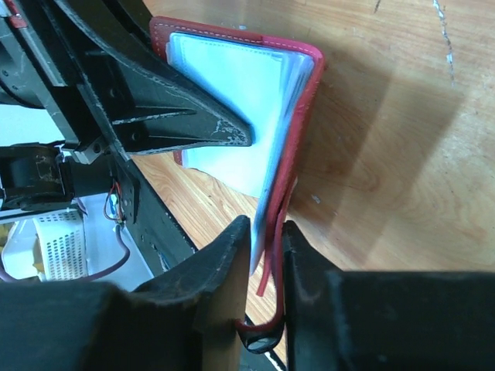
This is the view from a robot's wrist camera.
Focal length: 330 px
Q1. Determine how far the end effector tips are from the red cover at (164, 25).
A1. 110 mm

